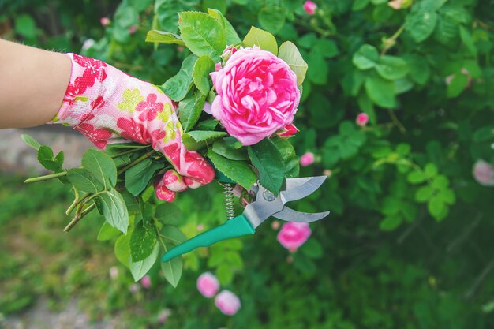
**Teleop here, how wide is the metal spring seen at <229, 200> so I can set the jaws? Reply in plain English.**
Edge to edge, the metal spring seen at <229, 200> spans 0.011 m.

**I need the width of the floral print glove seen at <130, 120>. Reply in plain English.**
The real width of the floral print glove seen at <130, 120> is roughly 0.090 m.

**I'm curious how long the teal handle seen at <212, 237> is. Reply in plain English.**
The longest measurement of the teal handle seen at <212, 237> is around 0.106 m.

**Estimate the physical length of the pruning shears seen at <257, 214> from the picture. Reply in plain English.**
Tip to tip, the pruning shears seen at <257, 214> measures about 0.200 m.

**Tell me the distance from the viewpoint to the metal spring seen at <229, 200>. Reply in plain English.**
Along the camera's viewing axis, the metal spring seen at <229, 200> is 0.893 m out.

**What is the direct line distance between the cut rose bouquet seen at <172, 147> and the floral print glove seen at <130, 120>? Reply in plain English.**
As the crow flies, the cut rose bouquet seen at <172, 147> to the floral print glove seen at <130, 120> is 0.058 m.

